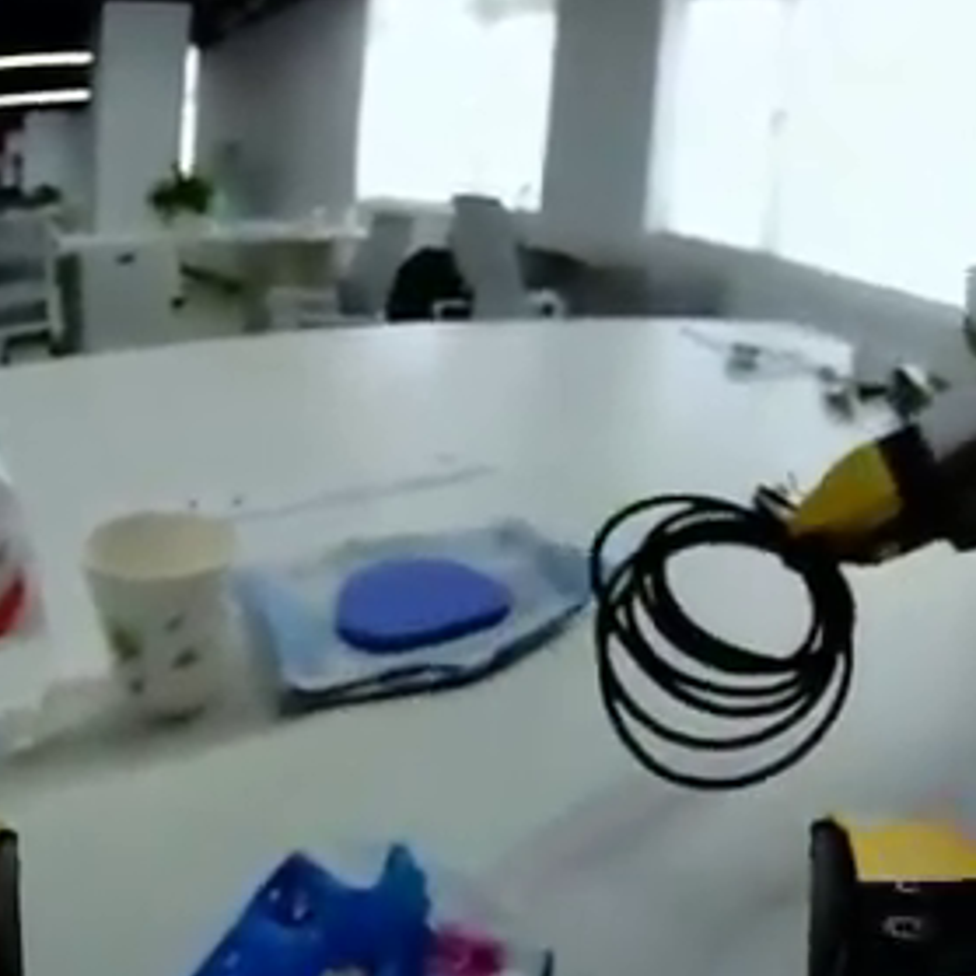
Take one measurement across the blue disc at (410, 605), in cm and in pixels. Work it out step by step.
Physical size ≈ 10.1 cm
Edge pixels: (337, 605), (512, 605)
Size in the image = 512 - 337 = 175 px
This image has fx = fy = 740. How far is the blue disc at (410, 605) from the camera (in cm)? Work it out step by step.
Depth = focal length * physical size / size in the image = 740 * 10.1 / 175 = 42.7 cm
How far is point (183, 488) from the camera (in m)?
0.580
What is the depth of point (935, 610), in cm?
46.0
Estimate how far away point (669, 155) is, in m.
2.601
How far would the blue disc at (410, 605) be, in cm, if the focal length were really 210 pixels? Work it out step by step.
Depth = focal length * physical size / size in the image = 210 * 10.1 / 175 = 12.1 cm
